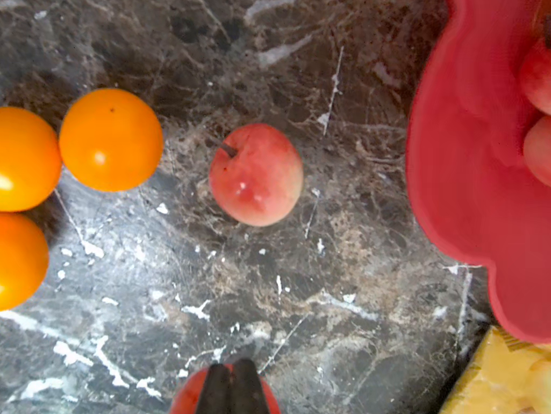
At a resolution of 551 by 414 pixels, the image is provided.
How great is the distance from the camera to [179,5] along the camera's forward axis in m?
0.124

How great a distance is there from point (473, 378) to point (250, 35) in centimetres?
22.5

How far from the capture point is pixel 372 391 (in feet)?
0.789

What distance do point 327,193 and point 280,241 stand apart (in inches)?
1.21

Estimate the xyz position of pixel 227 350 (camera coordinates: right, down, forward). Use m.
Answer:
(-0.026, 0.069, 0.193)

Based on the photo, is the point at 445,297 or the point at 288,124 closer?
the point at 288,124

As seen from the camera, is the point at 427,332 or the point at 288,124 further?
the point at 427,332

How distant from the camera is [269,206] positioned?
5.04 inches

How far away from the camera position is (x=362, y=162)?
0.570 ft

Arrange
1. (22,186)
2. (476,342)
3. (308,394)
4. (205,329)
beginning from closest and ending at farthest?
(22,186)
(205,329)
(308,394)
(476,342)

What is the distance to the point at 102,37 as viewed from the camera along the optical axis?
11.9 cm

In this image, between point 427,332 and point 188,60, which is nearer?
point 188,60

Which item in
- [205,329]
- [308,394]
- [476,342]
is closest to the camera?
[205,329]

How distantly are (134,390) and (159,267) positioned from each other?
6.9 centimetres

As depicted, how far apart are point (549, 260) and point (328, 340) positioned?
0.110 meters

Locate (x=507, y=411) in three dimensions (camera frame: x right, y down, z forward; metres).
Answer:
(0.139, 0.115, 0.251)

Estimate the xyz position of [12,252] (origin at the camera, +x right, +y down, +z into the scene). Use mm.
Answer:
(-89, 14, 114)

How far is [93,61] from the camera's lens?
12.1 cm

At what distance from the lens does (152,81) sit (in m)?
0.131

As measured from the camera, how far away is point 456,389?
24.6 centimetres

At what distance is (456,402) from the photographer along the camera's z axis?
0.799ft

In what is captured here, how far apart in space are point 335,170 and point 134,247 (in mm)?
96

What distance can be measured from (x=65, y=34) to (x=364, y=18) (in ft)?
0.377
